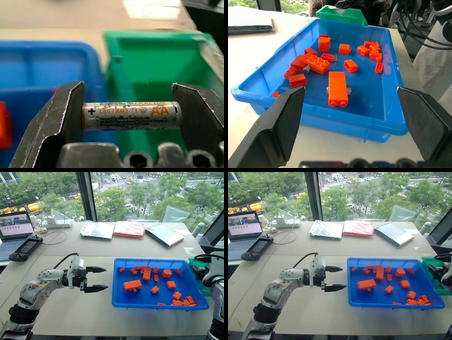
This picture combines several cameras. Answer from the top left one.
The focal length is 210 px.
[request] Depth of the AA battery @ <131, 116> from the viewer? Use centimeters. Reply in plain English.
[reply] The range from the camera to the AA battery @ <131, 116> is 9.7 centimeters.
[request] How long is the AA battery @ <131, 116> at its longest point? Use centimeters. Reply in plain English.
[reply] Measured end to end, the AA battery @ <131, 116> is approximately 4.6 centimeters.
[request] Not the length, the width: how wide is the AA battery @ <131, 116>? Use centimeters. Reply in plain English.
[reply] The real width of the AA battery @ <131, 116> is roughly 1.3 centimeters.
